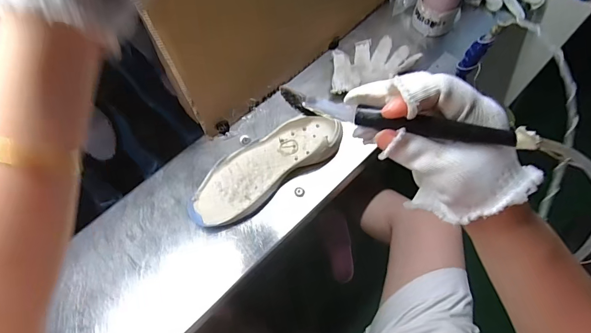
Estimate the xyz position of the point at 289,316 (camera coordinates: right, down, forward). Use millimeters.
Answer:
(-15, 381, 916)

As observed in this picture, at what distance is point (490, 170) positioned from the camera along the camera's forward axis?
0.235 m

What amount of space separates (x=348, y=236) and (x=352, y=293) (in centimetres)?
18.6

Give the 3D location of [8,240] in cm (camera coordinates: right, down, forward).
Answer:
(-17.0, 4.4, 21.5)

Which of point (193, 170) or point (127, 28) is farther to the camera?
point (193, 170)

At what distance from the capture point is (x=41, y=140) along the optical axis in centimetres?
21.7

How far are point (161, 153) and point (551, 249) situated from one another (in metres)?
0.722

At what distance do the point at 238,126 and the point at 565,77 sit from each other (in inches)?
19.12

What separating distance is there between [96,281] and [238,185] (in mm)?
257

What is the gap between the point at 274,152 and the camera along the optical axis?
0.618m

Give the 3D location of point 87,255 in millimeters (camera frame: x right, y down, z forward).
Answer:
(-326, 139, 567)

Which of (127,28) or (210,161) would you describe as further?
(210,161)

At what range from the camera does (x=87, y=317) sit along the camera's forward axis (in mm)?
529

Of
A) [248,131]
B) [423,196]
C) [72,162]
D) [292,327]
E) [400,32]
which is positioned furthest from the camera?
[292,327]

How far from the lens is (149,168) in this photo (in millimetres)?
692

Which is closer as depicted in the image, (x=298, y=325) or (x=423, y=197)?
(x=423, y=197)

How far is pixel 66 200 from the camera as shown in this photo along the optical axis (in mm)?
241

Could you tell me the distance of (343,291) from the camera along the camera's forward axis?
1.191 meters

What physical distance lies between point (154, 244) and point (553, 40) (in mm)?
954

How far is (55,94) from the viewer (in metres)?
0.215

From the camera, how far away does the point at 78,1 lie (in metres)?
0.200

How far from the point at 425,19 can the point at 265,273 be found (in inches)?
27.15

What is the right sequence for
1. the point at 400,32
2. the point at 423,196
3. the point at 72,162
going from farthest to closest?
the point at 400,32
the point at 423,196
the point at 72,162
